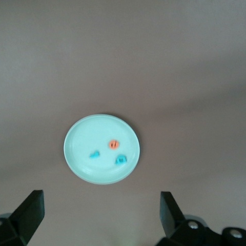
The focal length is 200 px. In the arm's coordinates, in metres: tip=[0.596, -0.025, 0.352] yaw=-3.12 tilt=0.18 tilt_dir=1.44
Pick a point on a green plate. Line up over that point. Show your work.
Green plate: at (84, 138)
Going straight down, the gripper lands at: (115, 106)
Gap right in the image: about -0.082 m
Gap up in the image: about -0.083 m
Image right, in the arm's axes = (cos(yaw), sin(yaw)) = (cos(-3.12), sin(-3.12)) = (-1.000, -0.022)
Image up, in the arm's axes = (-sin(yaw), cos(yaw)) = (0.022, -1.000)
Move = gap right * image right + gap up * image up = -0.082 * (-1.000, -0.022) + (-0.083) * (0.022, -1.000) = (0.080, 0.085) m
Target = tip + move = (0.596, -0.025) + (0.080, 0.085) = (0.676, 0.060) m
Distance to move = sqrt(0.080^2 + 0.085^2) = 0.117 m
Lined up to begin with (within 0.02 m)? 0.117 >= 0.02, so no
